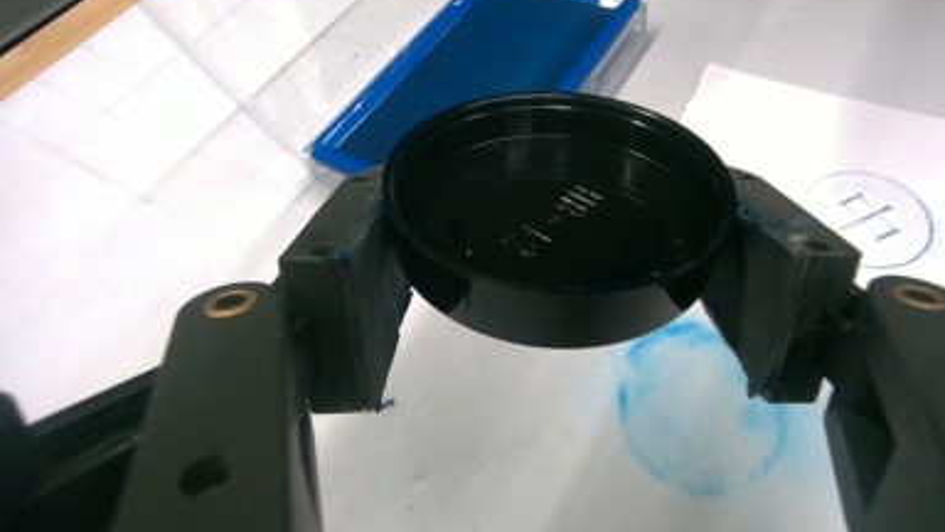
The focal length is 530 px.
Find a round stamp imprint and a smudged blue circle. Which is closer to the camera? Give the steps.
Round stamp imprint: at (877, 217), depth ≈ 17.5 cm
Smudged blue circle: at (702, 410), depth ≈ 15.1 cm
Comparison: 15.1 < 17.5
Closer: smudged blue circle
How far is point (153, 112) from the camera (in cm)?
27.1
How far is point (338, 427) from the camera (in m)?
0.164
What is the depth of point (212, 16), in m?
0.314
